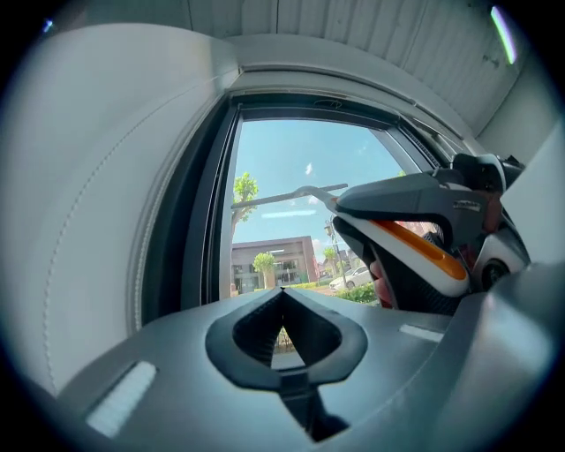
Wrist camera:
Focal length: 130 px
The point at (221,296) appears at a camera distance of 6.3 inches.
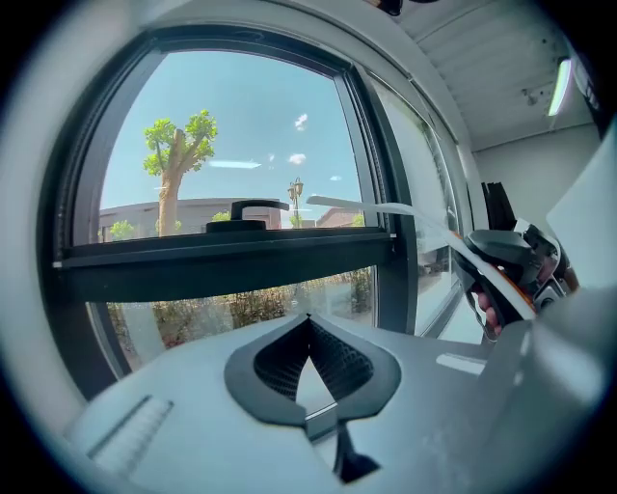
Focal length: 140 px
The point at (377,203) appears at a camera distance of 15.9 inches.
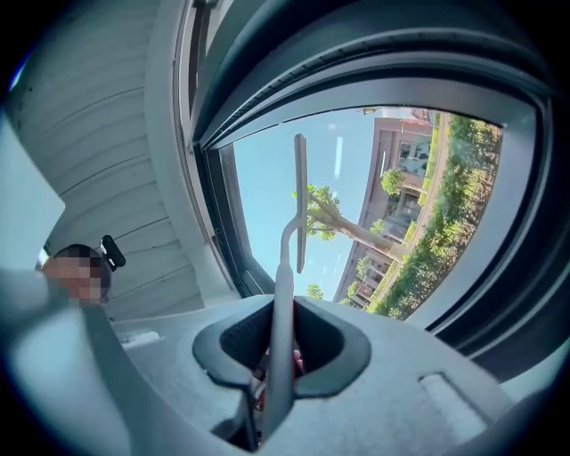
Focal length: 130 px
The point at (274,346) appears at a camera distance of 2.9 inches.
